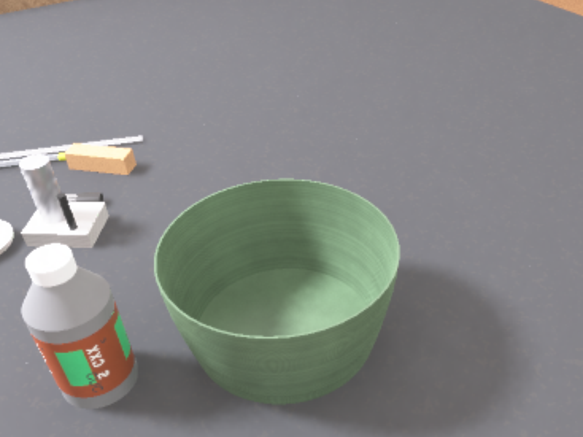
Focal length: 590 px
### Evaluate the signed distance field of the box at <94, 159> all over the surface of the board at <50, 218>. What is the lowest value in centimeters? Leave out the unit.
8

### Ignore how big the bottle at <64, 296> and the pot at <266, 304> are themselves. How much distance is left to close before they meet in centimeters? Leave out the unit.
3

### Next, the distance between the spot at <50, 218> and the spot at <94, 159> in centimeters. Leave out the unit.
13

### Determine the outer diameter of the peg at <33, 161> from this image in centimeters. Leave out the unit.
3

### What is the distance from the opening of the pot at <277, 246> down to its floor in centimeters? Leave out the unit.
9

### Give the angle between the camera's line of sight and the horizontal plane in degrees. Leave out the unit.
37

